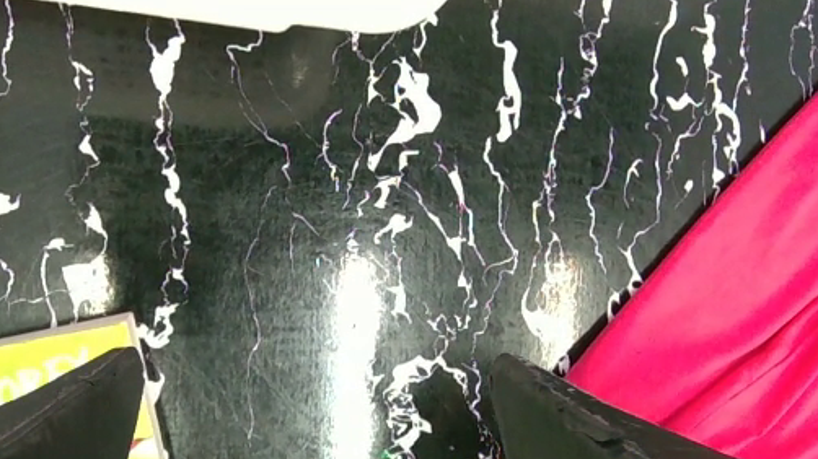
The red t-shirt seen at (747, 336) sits 342 millimeters from the gripper's fingertips.
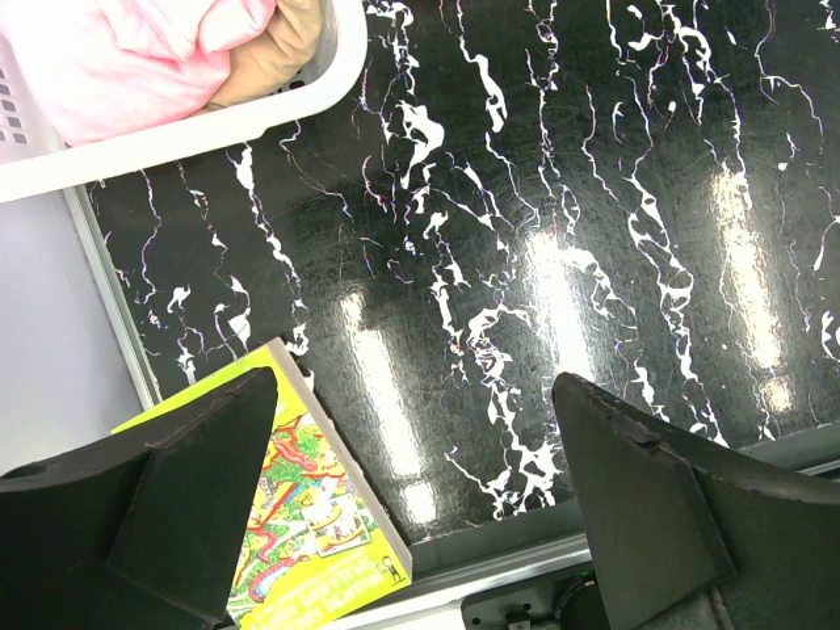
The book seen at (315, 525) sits 251 millimeters from the gripper's fingertips.
